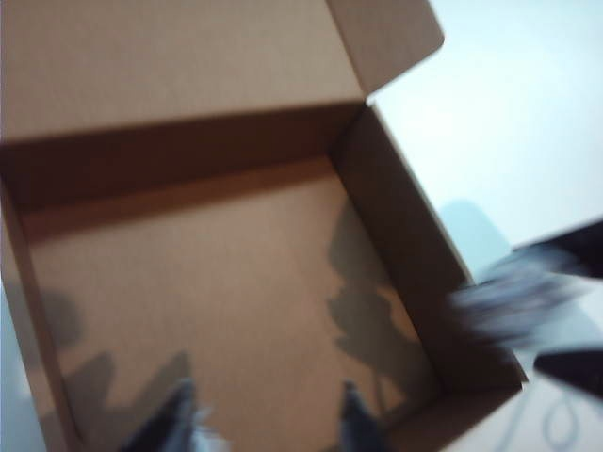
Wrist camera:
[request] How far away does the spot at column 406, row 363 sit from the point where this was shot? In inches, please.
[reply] About 10.7 in.
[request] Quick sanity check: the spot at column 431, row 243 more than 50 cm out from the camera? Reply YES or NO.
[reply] NO.
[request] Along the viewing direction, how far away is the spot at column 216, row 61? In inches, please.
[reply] About 8.9 in.
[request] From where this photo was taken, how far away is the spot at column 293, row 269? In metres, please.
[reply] About 0.266 m.
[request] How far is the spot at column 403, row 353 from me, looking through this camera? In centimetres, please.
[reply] About 27.4 cm.
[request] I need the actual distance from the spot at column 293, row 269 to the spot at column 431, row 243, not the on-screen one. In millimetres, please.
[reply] About 84 mm.
